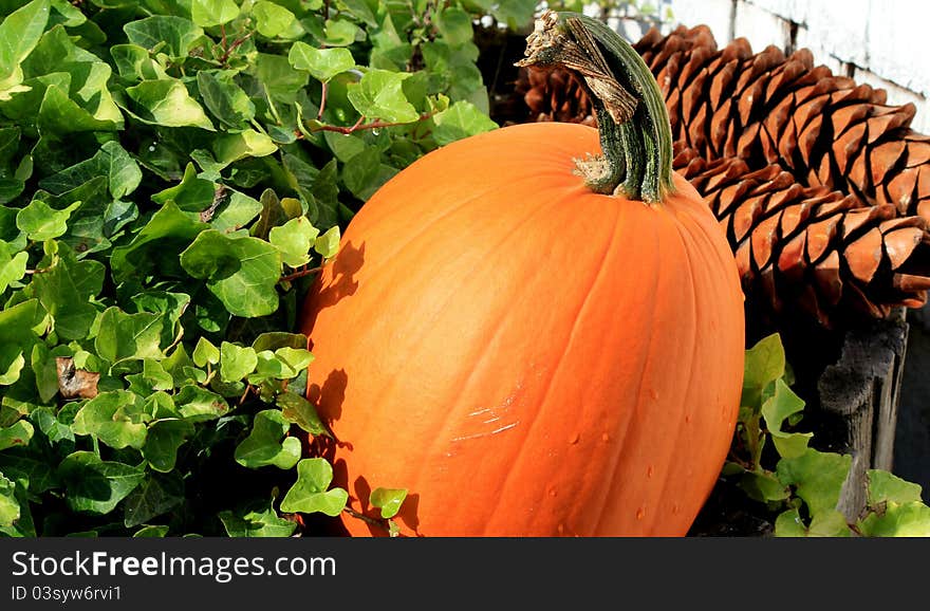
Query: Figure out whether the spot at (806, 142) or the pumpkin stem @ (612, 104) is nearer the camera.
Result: pumpkin stem @ (612, 104)
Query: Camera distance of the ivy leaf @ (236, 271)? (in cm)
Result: 88.4
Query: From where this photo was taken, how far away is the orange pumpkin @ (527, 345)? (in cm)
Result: 85.8
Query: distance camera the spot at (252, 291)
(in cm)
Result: 88.1
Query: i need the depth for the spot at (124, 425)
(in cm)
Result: 80.9
